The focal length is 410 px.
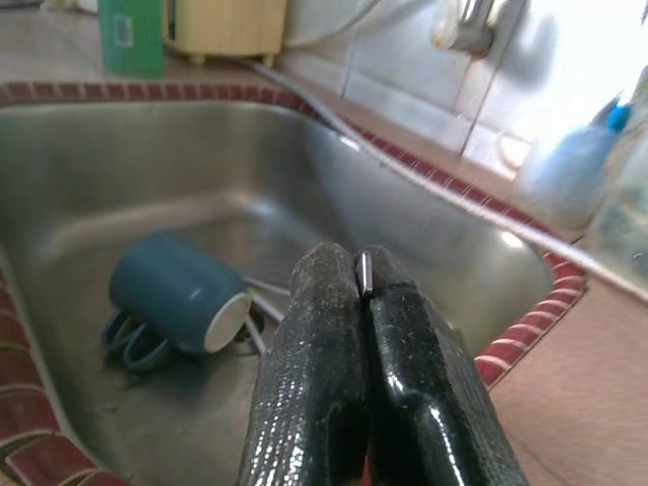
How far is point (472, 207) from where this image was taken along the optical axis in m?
0.338

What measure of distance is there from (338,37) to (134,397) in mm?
474

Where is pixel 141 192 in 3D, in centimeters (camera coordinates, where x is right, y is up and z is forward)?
(-20.8, 5.0, 45.7)

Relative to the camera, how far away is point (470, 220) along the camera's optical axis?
34.7 centimetres

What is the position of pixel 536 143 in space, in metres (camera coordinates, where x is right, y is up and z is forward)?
(0.175, 0.078, 0.336)

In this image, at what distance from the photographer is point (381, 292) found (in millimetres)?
74

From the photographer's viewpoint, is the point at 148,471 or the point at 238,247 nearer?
the point at 148,471

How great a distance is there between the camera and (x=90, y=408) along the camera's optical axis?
0.973 feet

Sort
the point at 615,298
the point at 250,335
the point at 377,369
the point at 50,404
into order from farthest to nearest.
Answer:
the point at 250,335 > the point at 615,298 > the point at 50,404 > the point at 377,369

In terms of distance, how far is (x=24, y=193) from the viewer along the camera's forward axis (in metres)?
0.371

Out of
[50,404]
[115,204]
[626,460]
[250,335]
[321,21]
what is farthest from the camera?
[321,21]

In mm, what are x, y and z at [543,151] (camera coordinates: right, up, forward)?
(175, 69, 326)

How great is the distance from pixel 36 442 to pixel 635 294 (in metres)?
0.315

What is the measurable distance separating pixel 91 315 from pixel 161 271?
9.5 centimetres

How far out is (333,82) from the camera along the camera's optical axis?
1.822 ft

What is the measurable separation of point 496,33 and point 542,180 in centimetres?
16.5

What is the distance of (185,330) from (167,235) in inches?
3.42

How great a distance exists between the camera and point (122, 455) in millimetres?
275

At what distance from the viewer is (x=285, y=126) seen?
1.614ft

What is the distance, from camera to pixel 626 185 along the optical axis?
255 mm

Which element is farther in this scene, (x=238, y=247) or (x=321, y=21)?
(x=321, y=21)

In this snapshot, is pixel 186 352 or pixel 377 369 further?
pixel 186 352
